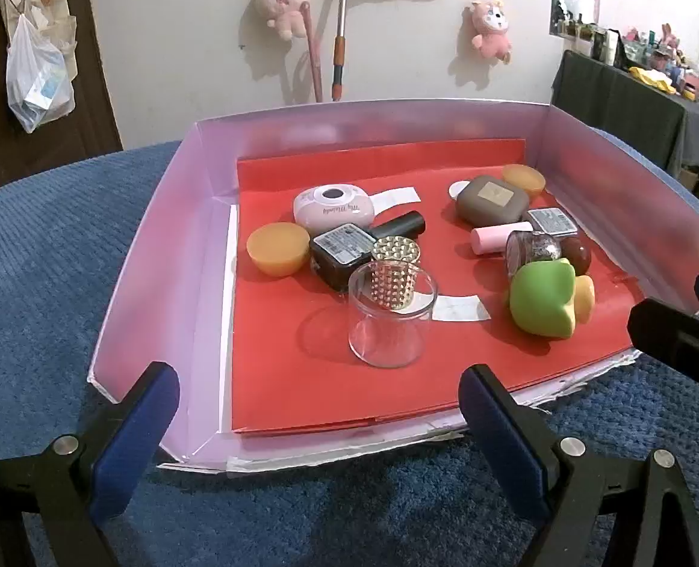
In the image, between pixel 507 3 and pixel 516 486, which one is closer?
pixel 516 486

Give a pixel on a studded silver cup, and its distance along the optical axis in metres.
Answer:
[395,266], 0.180 metres

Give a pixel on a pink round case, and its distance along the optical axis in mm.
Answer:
[332,206], 226 mm

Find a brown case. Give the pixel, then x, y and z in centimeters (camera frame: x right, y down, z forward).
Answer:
(492, 200), at (10.1, -5.7, 24.4)

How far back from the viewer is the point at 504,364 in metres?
0.17

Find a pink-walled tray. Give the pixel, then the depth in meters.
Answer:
(176,218), 0.185 meters

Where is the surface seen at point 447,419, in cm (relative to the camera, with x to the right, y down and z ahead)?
(4.2, 5.8, 14.8)

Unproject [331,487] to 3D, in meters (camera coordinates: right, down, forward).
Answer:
(-0.006, 0.080, 0.130)

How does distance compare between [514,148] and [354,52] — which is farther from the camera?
[354,52]

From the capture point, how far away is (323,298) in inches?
7.97

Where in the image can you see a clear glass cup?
(389, 317)

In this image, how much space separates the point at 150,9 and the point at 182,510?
1415mm

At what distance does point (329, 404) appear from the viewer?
15.5 centimetres

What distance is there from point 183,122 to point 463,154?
1.26m

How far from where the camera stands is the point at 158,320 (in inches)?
5.55

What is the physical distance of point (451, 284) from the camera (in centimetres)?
21.2

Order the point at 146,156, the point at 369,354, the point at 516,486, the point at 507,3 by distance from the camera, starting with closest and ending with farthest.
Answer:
the point at 516,486
the point at 369,354
the point at 146,156
the point at 507,3

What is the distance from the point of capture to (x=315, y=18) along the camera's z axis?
1.02 meters

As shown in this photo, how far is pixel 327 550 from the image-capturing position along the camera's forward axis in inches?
4.37

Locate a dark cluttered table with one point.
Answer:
[681, 122]

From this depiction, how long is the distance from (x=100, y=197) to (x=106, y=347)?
0.28 meters

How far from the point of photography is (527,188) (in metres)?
0.26

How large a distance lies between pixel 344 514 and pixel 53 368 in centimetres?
17.4
